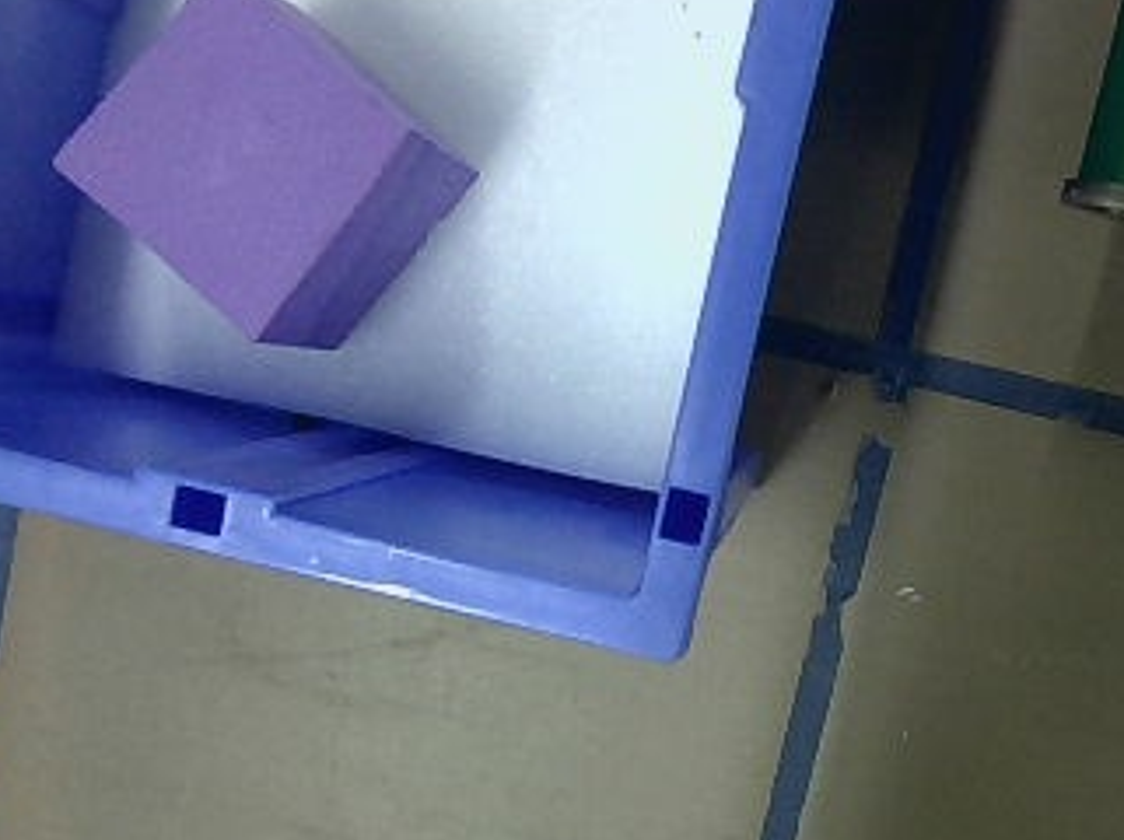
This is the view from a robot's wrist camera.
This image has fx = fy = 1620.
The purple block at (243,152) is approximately 0.07m in width.
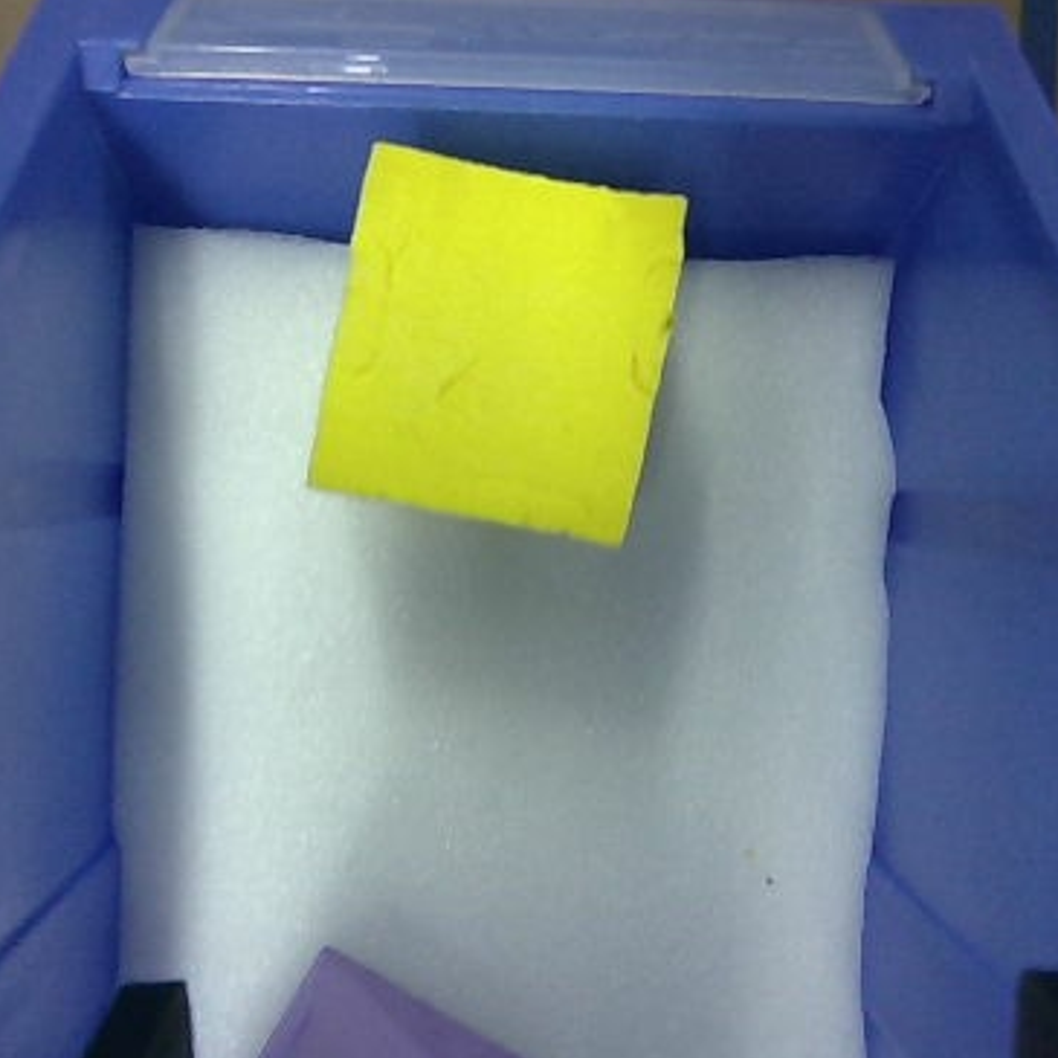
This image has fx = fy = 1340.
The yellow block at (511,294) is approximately 0.06m in width.
